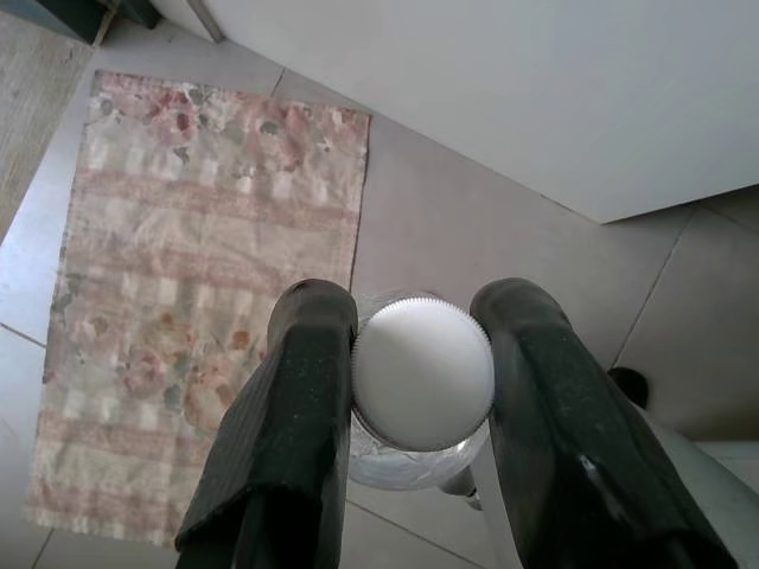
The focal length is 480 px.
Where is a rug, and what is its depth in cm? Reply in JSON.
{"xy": [217, 196], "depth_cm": 65.4}
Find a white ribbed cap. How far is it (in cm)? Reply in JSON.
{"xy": [422, 358], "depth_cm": 8.2}
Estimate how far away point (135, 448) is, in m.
0.661
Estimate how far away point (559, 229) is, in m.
0.650
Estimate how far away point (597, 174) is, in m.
0.502
